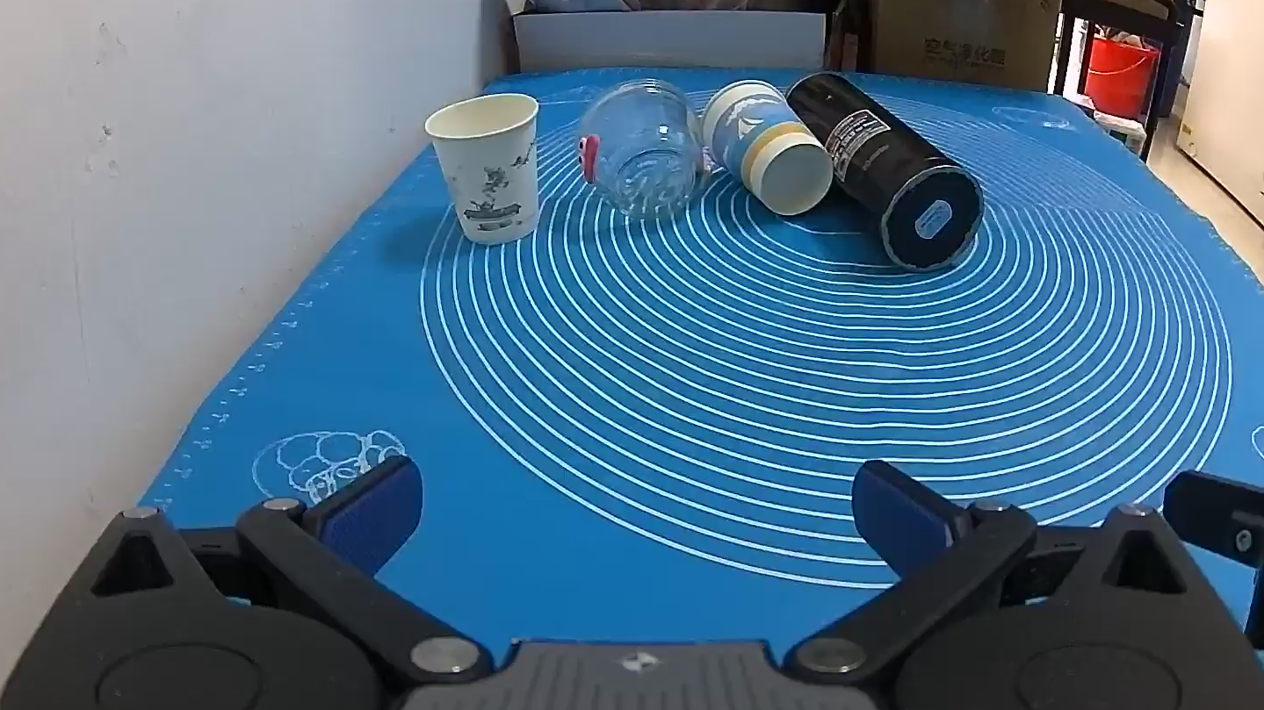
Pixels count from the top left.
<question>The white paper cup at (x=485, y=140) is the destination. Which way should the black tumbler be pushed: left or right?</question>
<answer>left</answer>
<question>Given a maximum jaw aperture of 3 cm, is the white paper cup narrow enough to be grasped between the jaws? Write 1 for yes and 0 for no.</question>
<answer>0</answer>
